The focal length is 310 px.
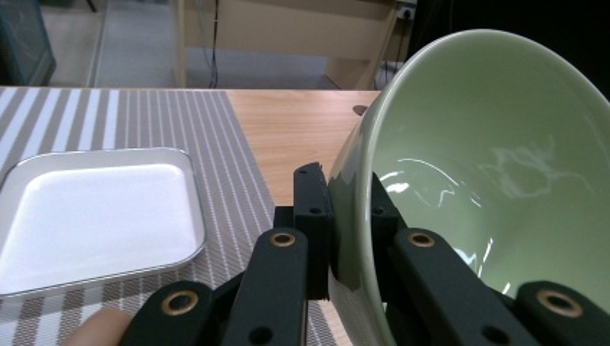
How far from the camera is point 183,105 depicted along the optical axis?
443 millimetres

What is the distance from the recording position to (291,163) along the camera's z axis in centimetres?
38.7

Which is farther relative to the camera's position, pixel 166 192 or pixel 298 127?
pixel 298 127

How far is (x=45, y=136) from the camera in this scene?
0.335 m

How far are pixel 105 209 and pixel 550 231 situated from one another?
31.2cm

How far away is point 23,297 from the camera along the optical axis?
0.662 feet

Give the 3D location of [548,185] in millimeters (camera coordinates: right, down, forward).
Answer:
(88, 5, 110)

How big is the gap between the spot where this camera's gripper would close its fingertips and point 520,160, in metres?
0.071

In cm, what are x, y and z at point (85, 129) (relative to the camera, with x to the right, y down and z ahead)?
(-25.2, -5.0, 35.8)

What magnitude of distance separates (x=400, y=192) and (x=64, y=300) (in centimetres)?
23.4

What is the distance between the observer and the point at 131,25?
2.552m

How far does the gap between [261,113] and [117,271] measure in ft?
0.980

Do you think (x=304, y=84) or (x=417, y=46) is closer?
(x=417, y=46)

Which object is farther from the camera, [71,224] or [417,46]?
[417,46]

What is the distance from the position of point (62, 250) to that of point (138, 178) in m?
0.093

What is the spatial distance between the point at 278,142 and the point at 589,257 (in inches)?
13.80

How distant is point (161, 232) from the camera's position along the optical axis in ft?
0.883

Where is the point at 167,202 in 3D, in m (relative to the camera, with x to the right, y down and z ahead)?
(-0.130, 0.029, 0.296)

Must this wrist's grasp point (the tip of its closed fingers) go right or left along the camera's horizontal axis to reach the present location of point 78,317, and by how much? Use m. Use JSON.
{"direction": "left", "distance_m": 0.160}

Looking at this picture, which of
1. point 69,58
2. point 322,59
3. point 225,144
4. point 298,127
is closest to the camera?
point 225,144

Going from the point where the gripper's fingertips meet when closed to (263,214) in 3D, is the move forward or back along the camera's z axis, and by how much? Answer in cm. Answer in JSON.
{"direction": "forward", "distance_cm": 20.0}

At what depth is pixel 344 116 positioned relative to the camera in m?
0.521

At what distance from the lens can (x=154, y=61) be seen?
2109mm

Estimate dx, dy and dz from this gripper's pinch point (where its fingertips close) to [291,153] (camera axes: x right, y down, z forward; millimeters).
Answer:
(-26, -31, 291)

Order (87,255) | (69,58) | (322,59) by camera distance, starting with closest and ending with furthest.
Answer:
1. (87,255)
2. (69,58)
3. (322,59)

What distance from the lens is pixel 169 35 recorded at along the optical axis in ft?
8.314

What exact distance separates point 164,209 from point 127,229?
35 millimetres
